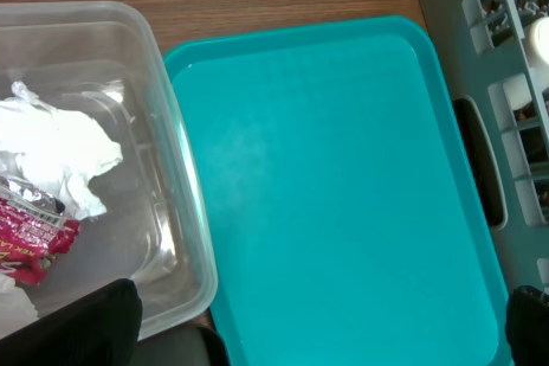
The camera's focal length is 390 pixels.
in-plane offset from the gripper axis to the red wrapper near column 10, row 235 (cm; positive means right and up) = (-19.1, -6.7)
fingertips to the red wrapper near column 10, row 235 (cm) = 23.4
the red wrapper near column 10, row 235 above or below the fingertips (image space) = above
